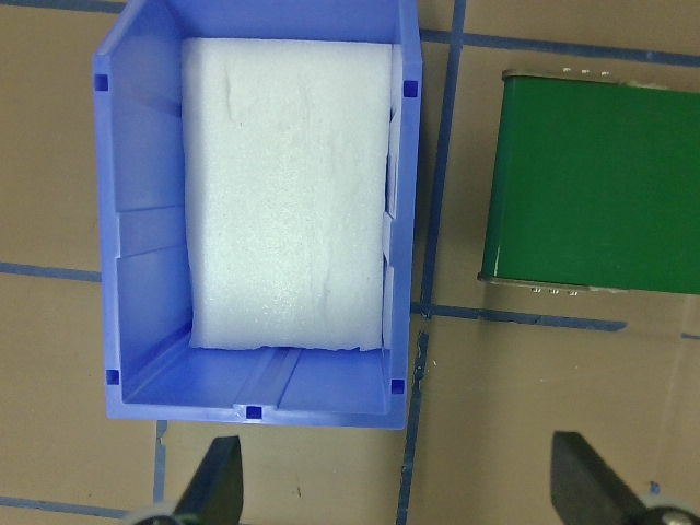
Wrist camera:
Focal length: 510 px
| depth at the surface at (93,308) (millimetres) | 478 |
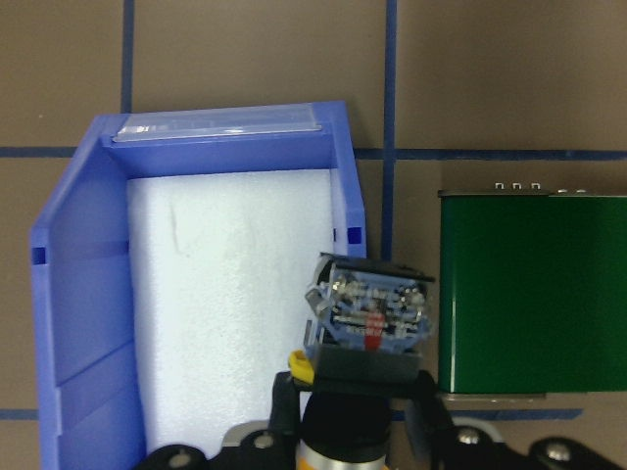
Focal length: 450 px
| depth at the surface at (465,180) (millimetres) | 410 |
